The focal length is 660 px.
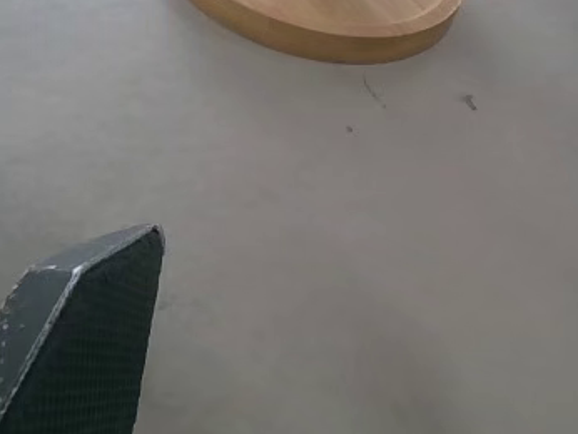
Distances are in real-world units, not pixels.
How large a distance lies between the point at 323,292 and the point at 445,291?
0.032 meters

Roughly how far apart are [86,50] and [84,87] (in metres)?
0.017

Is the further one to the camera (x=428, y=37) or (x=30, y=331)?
(x=428, y=37)

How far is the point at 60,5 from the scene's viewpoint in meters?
0.212

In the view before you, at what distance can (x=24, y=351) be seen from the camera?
66 millimetres

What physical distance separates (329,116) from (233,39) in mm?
45

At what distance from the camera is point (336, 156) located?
192 mm

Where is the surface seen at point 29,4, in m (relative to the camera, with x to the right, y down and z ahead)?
(-0.081, -0.067, 0.209)

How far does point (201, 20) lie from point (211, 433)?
0.142 m

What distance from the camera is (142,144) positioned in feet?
0.590

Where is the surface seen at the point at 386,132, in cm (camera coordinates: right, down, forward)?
(3.0, -2.6, 20.3)

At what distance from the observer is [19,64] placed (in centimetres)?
19.2

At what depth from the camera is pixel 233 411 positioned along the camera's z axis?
135mm

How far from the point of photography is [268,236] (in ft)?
0.545

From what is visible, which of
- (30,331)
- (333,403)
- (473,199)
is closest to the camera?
(30,331)

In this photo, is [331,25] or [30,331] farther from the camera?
[331,25]

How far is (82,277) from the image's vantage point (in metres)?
0.076

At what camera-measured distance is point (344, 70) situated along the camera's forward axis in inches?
8.65

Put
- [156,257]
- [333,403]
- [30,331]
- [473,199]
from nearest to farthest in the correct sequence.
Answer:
[30,331]
[156,257]
[333,403]
[473,199]

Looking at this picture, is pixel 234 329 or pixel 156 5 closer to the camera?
pixel 234 329

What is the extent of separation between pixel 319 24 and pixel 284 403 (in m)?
0.129

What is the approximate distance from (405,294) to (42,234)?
0.088 meters

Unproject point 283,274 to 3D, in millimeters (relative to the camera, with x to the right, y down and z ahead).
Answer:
(-1, 14, 159)
